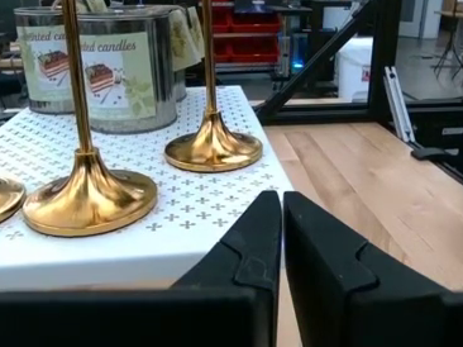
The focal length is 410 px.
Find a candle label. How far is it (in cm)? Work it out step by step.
Location: (117, 56)
Edges: (114, 35), (123, 119)
Span in pixels = sqrt((123 - 114)^2 + (119 - 35)^2) = 84 px
Real span: about 6.4 cm
Distance from the camera = focal length * real span / span in pixels = 410 * 6.4 / 84 = 31.2 cm
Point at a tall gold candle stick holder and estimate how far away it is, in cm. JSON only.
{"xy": [218, 150], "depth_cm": 26.6}
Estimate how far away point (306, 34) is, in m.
3.592
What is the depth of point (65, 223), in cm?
18.9
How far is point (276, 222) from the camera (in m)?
0.085
